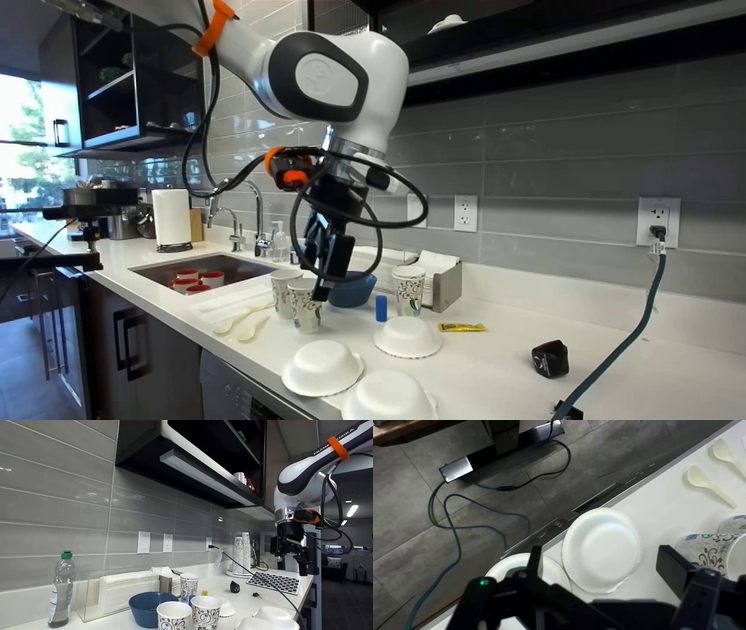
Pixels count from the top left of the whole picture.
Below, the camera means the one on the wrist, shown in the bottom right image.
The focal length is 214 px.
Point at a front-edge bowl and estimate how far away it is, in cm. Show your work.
Location: (603, 548)
Edge pixels: (571, 579), (631, 519)
Apparent size = sqrt((631 - 571)^2 + (579 - 519)^2) = 85 px
Actual size: about 14.7 cm
Distance = focal length * actual size / apparent size = 214 * 14.7 / 85 = 37.0 cm
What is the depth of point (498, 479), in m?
1.10
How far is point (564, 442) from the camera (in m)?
1.15
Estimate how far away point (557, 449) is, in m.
1.15
